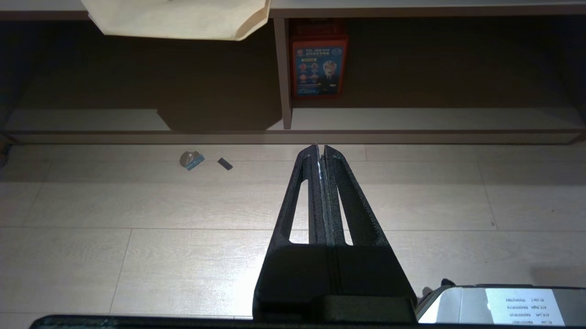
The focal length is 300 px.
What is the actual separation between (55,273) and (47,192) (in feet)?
0.775

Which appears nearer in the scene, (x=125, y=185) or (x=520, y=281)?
(x=520, y=281)

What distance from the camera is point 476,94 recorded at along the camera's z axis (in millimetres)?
835

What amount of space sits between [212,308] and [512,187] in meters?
0.824

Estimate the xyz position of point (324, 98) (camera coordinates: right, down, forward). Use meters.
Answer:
(0.085, -0.197, 0.840)

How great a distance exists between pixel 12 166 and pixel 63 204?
226 millimetres

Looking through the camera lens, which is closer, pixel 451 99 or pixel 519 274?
pixel 519 274

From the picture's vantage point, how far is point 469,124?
2.609ft

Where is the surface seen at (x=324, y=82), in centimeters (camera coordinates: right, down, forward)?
(7.9, -22.8, 79.4)

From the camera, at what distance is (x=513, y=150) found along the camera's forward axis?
2.773ft

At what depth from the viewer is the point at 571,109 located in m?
0.805

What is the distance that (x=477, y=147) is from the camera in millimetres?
850

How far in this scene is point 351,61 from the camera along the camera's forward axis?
89.7 centimetres

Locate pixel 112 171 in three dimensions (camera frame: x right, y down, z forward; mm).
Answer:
(-516, 10, 841)

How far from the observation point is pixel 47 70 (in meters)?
0.908

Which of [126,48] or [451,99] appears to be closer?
[451,99]

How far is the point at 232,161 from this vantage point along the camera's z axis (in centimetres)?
84.8

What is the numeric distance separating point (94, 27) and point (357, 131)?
92.9cm

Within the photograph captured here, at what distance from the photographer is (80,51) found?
3.072 ft

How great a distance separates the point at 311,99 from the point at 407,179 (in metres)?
0.345

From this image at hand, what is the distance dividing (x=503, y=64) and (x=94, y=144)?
1234 mm
